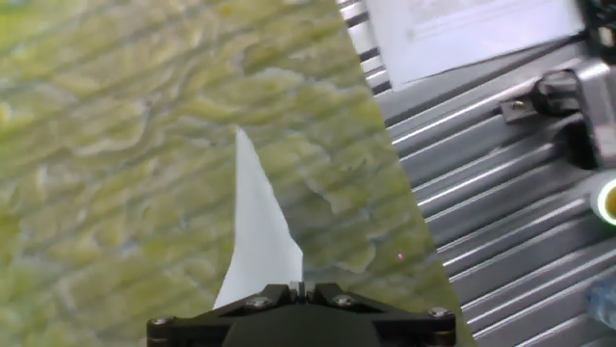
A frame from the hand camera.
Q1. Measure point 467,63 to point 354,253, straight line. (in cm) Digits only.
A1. 25.4

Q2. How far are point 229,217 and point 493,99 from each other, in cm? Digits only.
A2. 33.2

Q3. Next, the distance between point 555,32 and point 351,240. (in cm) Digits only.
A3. 34.1

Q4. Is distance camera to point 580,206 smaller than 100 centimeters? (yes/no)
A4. yes

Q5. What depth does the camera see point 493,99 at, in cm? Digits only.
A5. 50.7

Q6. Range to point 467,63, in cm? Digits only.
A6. 50.5

